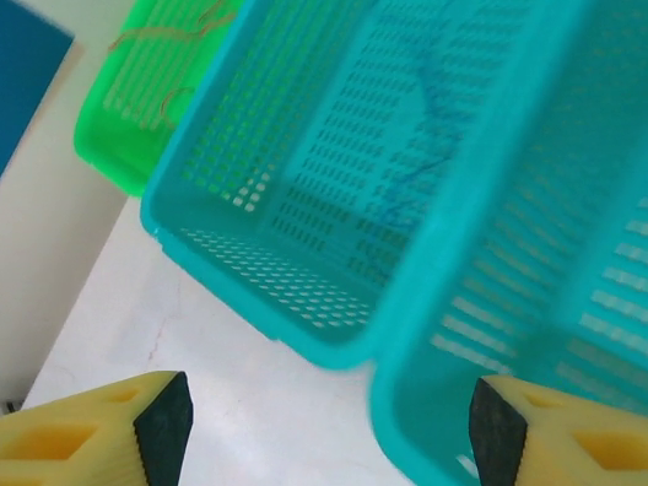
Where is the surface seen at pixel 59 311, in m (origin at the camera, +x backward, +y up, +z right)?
(-0.682, -0.096, -0.374)

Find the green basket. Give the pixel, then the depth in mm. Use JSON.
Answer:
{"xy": [103, 140], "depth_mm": 559}

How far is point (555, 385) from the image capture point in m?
0.272

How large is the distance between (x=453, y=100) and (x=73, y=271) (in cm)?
56.7

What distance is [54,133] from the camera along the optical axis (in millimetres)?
599

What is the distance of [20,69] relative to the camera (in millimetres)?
552

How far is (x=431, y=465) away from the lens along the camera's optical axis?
0.202 meters

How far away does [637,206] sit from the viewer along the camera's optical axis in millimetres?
273

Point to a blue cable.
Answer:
[428,102]

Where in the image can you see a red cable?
(167, 32)

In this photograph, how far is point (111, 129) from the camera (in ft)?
1.885

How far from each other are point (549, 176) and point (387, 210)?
14.6 cm

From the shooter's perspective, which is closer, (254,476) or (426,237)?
(426,237)

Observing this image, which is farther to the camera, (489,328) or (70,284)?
(70,284)

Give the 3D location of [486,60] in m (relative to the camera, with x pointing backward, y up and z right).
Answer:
(-0.362, 0.139, 0.124)

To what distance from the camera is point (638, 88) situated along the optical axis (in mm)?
266

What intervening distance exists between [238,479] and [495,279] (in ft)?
0.891

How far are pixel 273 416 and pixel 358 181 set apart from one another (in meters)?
0.202

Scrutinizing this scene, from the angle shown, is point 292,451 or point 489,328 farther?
point 292,451

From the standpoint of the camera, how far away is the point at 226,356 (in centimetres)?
43.9
